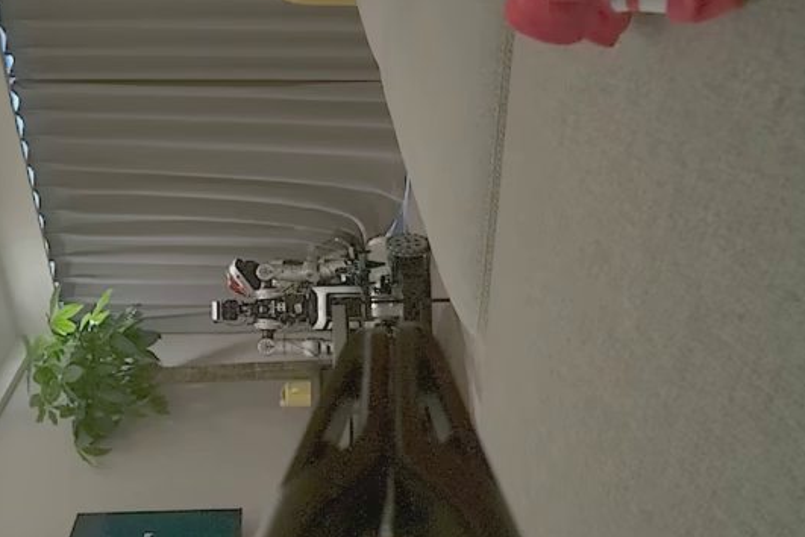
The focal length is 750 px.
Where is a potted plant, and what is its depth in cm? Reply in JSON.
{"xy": [93, 358], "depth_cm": 367.4}
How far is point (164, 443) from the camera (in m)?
3.722
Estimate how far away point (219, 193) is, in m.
4.198
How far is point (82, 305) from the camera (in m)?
4.035
